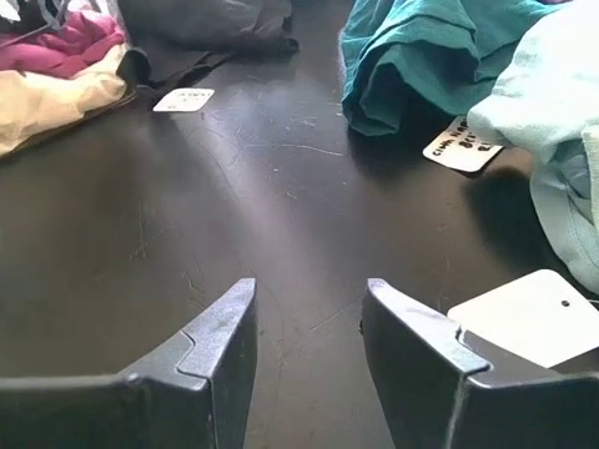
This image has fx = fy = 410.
1. Measured from the camera, is the white paper tag located at x=528, y=317 farther than the surface at x=263, y=266?
1) No 2) Yes
1) No
2. What depth would a depth sensor at the camera report for the surface at x=437, y=399?
1) 29.5 cm 2) 6.7 cm 3) 14.0 cm 4) 3.2 cm
2) 6.7 cm
3. What is the distance between the white paper tag located at x=528, y=317 and the surface at x=5, y=220, measured point to point?
1) 48.4 cm 2) 69.9 cm 3) 23.3 cm 4) 33.6 cm
4) 33.6 cm
4. If you measured from the camera, how much farther would the surface at x=5, y=220 be than the surface at x=501, y=242?
1) 2.0 cm 2) 9.1 cm 3) 4.3 cm 4) 19.4 cm
2) 9.1 cm
5. Which is closer: the surface at x=142, y=230, the surface at x=579, y=95?
1) the surface at x=142, y=230 2) the surface at x=579, y=95
2) the surface at x=579, y=95
